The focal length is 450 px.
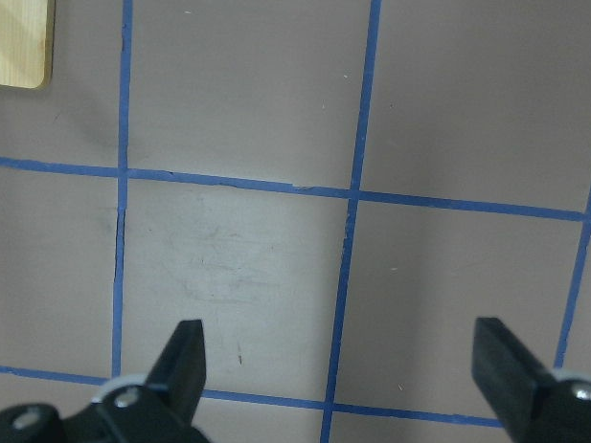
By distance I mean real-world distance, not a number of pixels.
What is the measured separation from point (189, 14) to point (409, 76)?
8.75 inches

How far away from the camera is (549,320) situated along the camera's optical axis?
466 millimetres

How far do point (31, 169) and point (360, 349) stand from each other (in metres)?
0.395

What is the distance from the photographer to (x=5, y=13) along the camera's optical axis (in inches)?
17.36

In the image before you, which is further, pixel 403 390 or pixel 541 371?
pixel 403 390

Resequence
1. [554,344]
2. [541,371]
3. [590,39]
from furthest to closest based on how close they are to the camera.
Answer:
[554,344] → [590,39] → [541,371]

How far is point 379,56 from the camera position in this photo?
17.05 inches

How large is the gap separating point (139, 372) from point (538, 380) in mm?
477

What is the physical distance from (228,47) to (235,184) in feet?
0.440

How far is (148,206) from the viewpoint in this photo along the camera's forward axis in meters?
0.470

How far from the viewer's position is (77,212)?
0.476 meters

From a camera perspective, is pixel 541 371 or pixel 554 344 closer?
pixel 541 371

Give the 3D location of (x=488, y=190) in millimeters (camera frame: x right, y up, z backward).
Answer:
(194, 31, -448)

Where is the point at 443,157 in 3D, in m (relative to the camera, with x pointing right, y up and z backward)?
(0.148, 0.064, -0.445)

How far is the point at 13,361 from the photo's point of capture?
1.669ft

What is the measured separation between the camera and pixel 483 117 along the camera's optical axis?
1.432ft

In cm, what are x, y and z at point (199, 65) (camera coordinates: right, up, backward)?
(-9.4, 15.4, -44.4)

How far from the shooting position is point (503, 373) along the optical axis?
12.0cm

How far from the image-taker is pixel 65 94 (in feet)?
1.496

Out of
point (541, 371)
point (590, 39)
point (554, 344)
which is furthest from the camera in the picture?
point (554, 344)

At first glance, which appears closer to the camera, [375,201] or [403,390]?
[375,201]

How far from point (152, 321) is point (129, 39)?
29.3 cm
